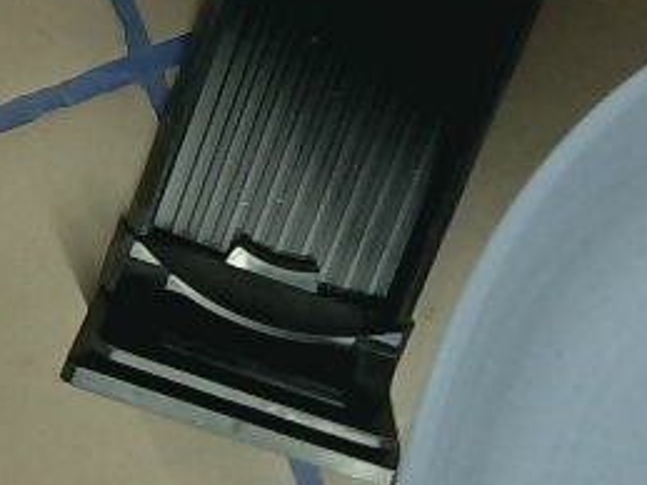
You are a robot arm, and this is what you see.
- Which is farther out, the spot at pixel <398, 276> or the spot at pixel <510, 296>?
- the spot at pixel <398, 276>
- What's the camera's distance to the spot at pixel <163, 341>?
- approx. 424 millimeters
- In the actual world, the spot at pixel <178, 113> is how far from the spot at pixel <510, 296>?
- approx. 265 millimeters
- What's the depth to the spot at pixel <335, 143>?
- approx. 415 millimeters
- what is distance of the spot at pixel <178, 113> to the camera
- approx. 415 millimeters
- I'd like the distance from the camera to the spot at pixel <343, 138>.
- approx. 415 millimeters
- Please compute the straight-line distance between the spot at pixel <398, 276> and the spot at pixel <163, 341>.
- approx. 90 millimeters
